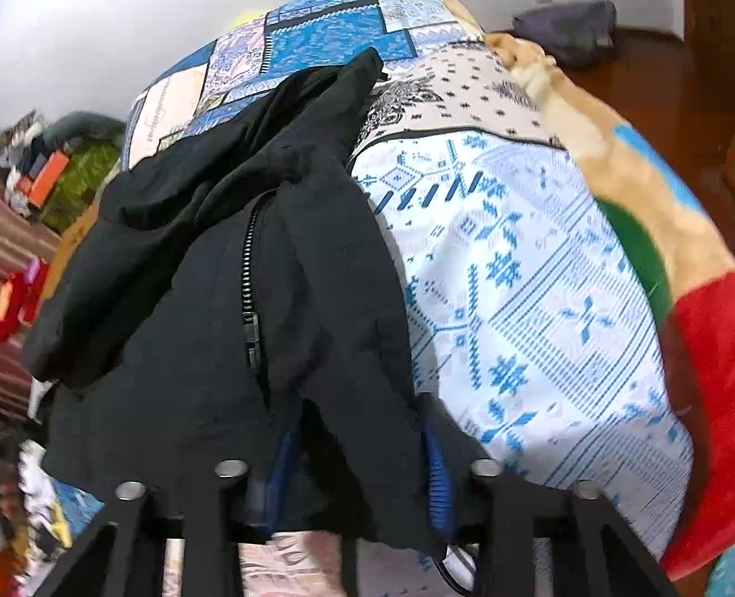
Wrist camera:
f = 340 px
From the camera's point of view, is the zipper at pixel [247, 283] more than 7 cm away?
yep

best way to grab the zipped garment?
Pinch a loose fold, avoid the zip

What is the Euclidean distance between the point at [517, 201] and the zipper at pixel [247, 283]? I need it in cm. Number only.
11.3

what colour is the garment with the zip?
Black

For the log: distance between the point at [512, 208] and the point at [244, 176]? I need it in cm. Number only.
13.2

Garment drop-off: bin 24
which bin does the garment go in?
The garment goes in bin 24.

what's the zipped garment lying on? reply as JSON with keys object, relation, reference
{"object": "zipped garment", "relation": "on", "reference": "blue and white patterned fabric"}

